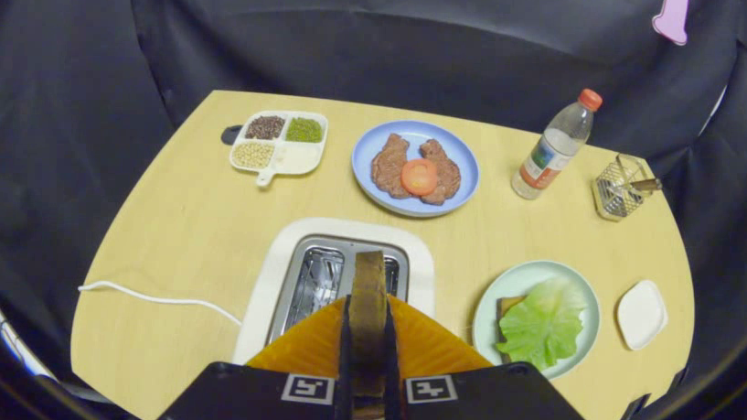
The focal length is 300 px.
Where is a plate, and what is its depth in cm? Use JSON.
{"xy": [414, 130], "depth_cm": 52.6}
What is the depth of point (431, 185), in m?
0.430
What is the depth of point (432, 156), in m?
0.482
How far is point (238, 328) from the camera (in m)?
0.260
